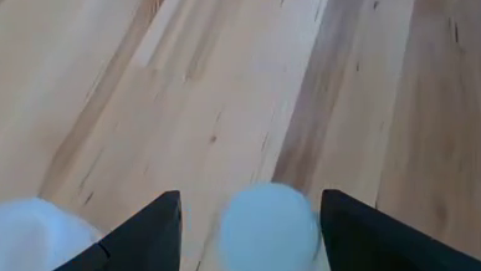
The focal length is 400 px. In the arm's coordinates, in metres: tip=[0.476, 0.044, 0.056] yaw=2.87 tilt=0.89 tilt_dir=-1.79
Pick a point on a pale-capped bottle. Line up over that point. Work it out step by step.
Pale-capped bottle: pixel (271, 239)
Where the gripper would land: (256, 208)
Error right in the picture ≈ 0.004 m
Error up in the picture ≈ -0.009 m
Picture right, in the arm's axes = (cos(yaw), sin(yaw)) = (cos(2.87), sin(2.87)) = (-0.963, 0.268)
Picture up, in the arm's axes = (-sin(yaw), cos(yaw)) = (-0.268, -0.963)
Move = error right × picture right + error up × picture up = 0.004 × (-0.963, 0.268) + (-0.009) × (-0.268, -0.963) = (-0.001, 0.010) m
Goal = tip + move = (0.476, 0.044) + (-0.001, 0.010) = (0.475, 0.054) m
Distance to move = √((-0.001)² + 0.010²) = 0.010 m
Already lined up (within 0.02 m)? 0.010 < 0.02, so yes
